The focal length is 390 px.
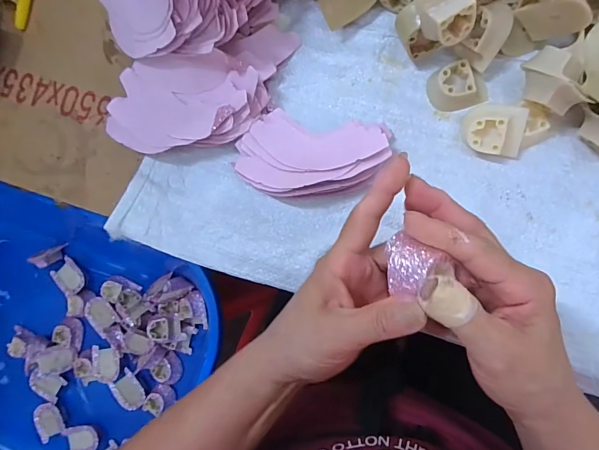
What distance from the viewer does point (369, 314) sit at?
0.214 metres

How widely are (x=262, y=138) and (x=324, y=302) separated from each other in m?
0.177

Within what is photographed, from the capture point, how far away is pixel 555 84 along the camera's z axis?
0.274m

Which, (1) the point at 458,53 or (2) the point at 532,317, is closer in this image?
(2) the point at 532,317

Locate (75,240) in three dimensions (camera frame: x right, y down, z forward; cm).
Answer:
(-36.5, 2.7, 66.6)

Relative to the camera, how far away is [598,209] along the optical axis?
313mm

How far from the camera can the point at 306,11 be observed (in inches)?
14.89

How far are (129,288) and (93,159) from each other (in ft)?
0.908

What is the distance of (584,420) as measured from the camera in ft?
0.685

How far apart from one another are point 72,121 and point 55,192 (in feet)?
0.244

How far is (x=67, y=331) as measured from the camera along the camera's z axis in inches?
24.90

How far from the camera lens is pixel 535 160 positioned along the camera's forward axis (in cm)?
32.7

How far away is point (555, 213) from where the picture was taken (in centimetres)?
32.0

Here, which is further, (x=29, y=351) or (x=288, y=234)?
(x=29, y=351)

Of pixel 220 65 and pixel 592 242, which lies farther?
pixel 220 65

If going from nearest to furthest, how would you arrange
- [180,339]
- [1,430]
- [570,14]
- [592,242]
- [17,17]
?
[570,14]
[592,242]
[17,17]
[180,339]
[1,430]

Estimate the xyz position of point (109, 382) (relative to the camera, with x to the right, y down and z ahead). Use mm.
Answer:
(-289, 241, 613)

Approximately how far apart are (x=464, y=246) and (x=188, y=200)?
0.269 m

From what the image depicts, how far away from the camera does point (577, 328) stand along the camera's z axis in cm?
30.6

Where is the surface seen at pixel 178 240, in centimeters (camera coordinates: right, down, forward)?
(-11.5, 1.5, 38.2)

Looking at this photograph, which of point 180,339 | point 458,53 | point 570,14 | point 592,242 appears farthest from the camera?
point 180,339

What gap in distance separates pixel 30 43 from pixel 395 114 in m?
0.390

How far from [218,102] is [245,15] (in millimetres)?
76
